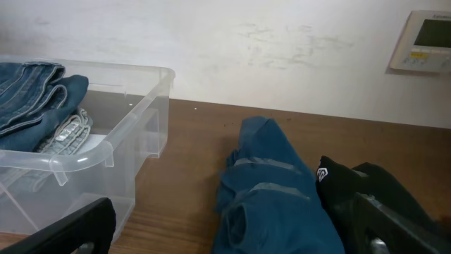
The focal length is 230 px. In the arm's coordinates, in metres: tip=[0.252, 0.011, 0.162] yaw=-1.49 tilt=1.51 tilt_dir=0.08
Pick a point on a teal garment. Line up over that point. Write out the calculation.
Teal garment: pixel (276, 221)
Where the gripper would land: below the picture
Offset right in the picture ≈ 0.052 m
Offset up in the picture ≈ 0.070 m
Picture right, in the arm's axes = (cos(yaw), sin(yaw)) = (cos(-1.49), sin(-1.49)) = (0.081, -0.997)
Picture up, in the arm's axes = (-sin(yaw), cos(yaw)) = (0.997, 0.081)
Move = offset right × picture right + offset up × picture up = 0.052 × (0.081, -0.997) + 0.070 × (0.997, 0.081) = (0.074, -0.046) m
New position = tip + move = (0.252, 0.011) + (0.074, -0.046) = (0.326, -0.035) m
Length of the move = √(0.074² + (-0.046)²) = 0.087 m
Lined up before moving (within 0.02 m)? 0.087 ≥ 0.02, so no
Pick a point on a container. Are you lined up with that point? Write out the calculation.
Container: pixel (125, 101)
Where the gripper would land: below the picture
Offset right in the picture ≈ -0.183 m
Offset up in the picture ≈ 0.334 m
Picture right, in the arm's axes = (cos(yaw), sin(yaw)) = (cos(-1.49), sin(-1.49)) = (0.081, -0.997)
Picture up, in the arm's axes = (-sin(yaw), cos(yaw)) = (0.997, 0.081)
Move = offset right × picture right + offset up × picture up = -0.183 × (0.081, -0.997) + 0.334 × (0.997, 0.081) = (0.318, 0.210) m
New position = tip + move = (0.252, 0.011) + (0.318, 0.210) = (0.570, 0.221) m
Length of the move = √(0.318² + 0.210²) = 0.381 m
Lined up (within 0.02 m)? 0.381 ≥ 0.02, so no
